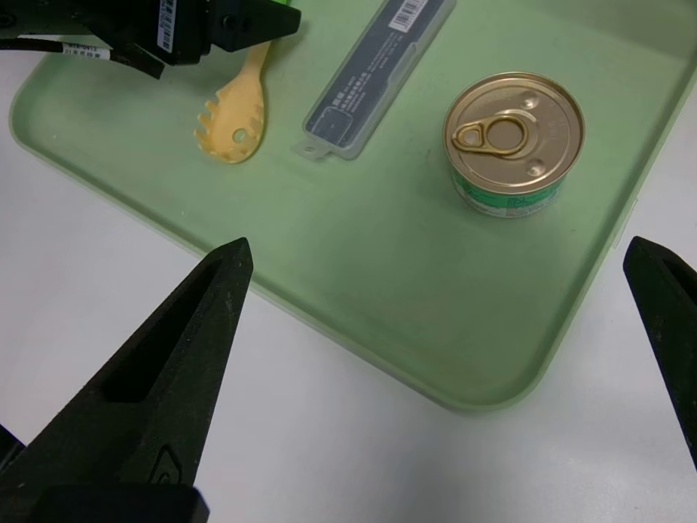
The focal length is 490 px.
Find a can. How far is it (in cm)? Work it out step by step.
Position in the image: (515, 121)
Endpoints: (471, 205), (546, 78)
Size in pixels = sqrt((546 - 471)^2 + (205 - 78)^2) = 147 px
Actual size: about 7.1 cm
Depth = focal length * actual size / size in pixels = 490 * 7.1 / 147 = 23.7 cm
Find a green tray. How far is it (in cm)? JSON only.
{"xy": [441, 287], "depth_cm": 25.7}
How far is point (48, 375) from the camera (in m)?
0.283
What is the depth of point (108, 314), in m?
0.287
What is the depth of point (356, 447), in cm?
24.4
